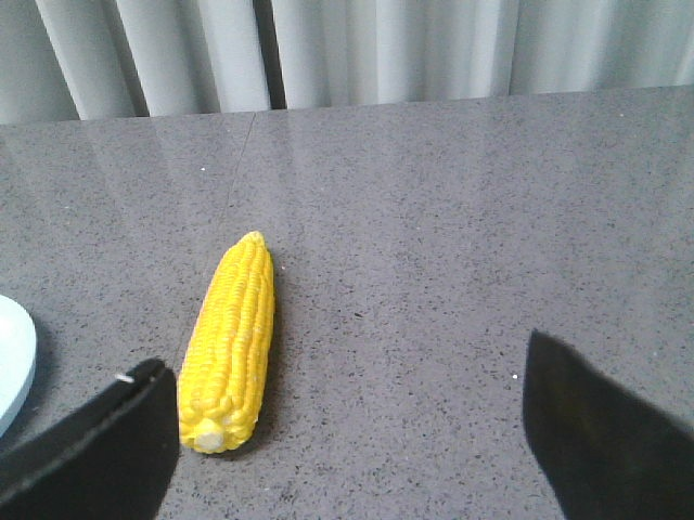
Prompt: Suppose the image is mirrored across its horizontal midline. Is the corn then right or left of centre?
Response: left

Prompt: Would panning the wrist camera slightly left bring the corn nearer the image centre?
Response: yes

